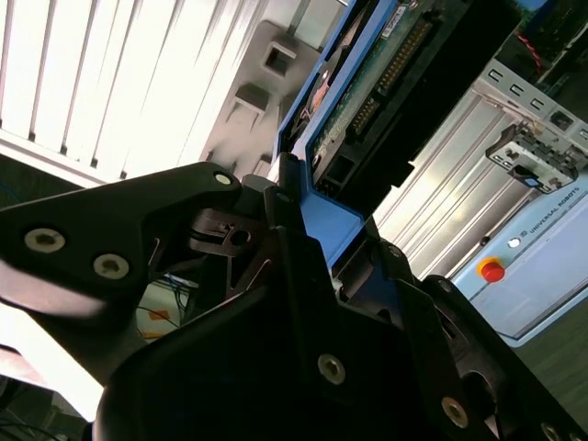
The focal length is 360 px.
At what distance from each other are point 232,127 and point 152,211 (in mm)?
386

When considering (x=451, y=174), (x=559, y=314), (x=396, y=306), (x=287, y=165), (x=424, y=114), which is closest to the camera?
(x=396, y=306)

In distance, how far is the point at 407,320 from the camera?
0.298 ft

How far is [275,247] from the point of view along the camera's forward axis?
0.309 feet

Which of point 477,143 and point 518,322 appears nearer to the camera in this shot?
point 477,143

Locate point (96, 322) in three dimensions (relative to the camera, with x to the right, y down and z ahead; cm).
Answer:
(-3.6, 1.9, 6.6)

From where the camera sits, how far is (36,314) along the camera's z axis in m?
0.064

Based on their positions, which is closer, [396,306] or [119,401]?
[119,401]

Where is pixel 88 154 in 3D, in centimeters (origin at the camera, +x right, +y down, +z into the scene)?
(-27.3, -8.5, 48.1)

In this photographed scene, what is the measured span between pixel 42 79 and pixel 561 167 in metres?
0.579

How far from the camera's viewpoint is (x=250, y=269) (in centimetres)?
10.5

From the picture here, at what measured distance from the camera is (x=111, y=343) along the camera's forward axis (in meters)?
0.067

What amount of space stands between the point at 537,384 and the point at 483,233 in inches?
20.06

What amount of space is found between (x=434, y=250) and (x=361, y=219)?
48.0 centimetres

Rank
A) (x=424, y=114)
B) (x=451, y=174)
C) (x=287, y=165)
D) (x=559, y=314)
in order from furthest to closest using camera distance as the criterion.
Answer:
(x=559, y=314) > (x=451, y=174) > (x=287, y=165) > (x=424, y=114)

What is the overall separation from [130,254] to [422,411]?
0.064 m

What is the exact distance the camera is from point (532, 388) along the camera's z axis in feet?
0.306

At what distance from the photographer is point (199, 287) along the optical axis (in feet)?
4.413

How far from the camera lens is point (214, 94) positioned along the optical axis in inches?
17.33

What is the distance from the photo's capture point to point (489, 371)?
0.099m

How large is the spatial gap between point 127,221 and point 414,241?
0.530 metres

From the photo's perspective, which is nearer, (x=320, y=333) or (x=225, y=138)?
(x=320, y=333)

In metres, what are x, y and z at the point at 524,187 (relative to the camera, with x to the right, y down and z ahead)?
(0.327, -0.043, 0.510)
